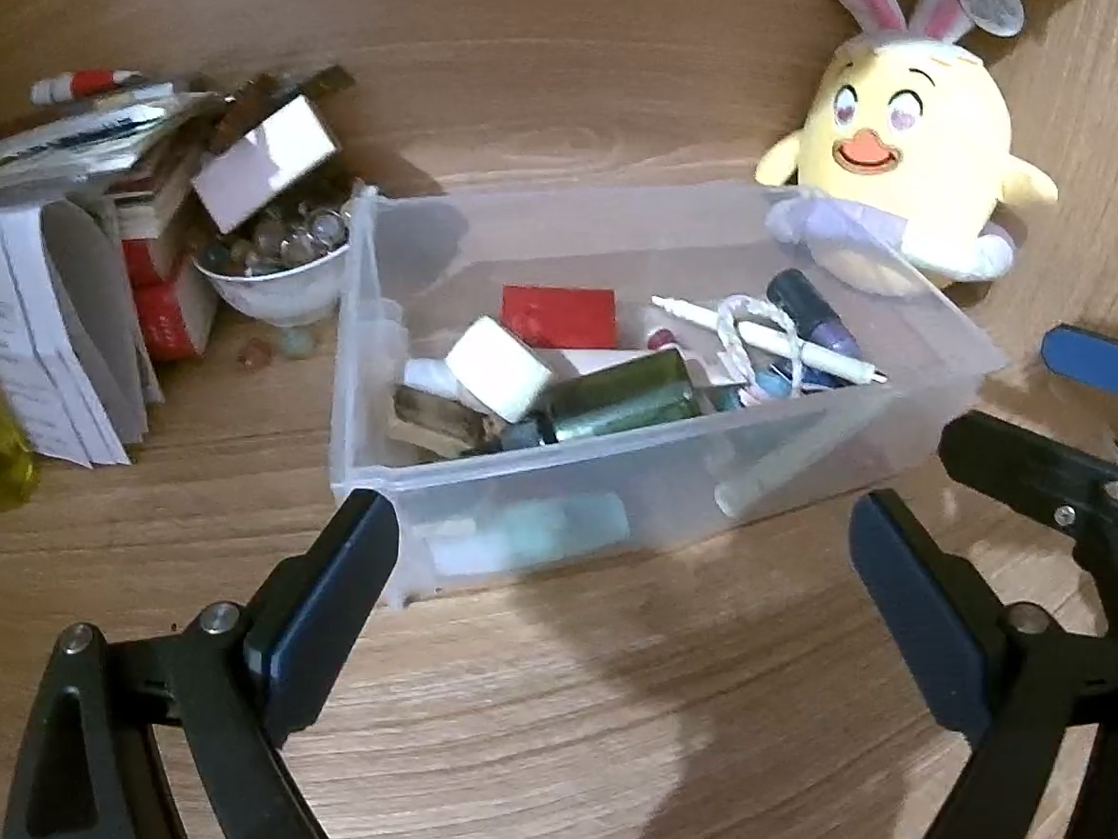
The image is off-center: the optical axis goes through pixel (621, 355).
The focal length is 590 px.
in camera coordinates (x right, y down, z forward), what is the position of the dark green bottle? use millimetres. (9, 20, 208)
